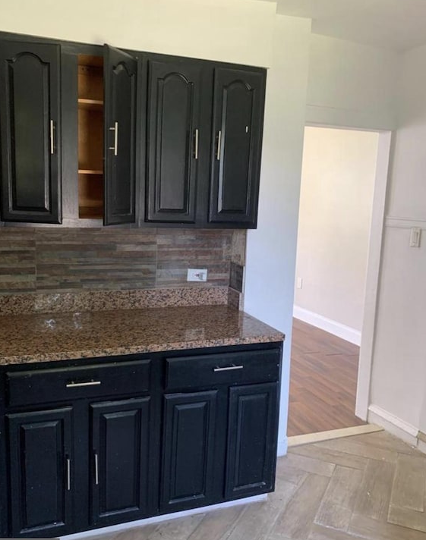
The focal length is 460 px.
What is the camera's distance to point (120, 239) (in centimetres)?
254

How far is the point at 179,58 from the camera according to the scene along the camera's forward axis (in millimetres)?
2211

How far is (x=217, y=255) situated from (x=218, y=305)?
0.30 m

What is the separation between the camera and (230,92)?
2318 millimetres

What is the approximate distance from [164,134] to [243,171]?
17.6 inches

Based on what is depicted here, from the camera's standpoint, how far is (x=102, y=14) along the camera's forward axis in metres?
2.07

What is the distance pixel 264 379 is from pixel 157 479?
2.22 ft

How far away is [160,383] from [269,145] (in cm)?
140

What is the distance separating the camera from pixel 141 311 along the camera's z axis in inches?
101

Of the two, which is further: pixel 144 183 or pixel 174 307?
pixel 174 307

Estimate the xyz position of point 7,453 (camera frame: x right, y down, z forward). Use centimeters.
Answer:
(-83, 75, 188)

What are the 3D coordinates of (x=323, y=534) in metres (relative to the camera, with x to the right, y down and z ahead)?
(0.53, 1.27, 2.27)

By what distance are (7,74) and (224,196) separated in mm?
1129

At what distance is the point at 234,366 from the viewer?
2.19m

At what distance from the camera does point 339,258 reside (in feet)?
18.2

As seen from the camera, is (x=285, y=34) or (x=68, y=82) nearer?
(x=68, y=82)

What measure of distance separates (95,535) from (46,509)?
32 centimetres

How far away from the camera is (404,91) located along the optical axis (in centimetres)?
308

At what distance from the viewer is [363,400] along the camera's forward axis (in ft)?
11.4

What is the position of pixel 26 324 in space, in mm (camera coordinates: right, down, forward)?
(-899, 261, 2221)

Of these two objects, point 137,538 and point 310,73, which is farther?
point 310,73
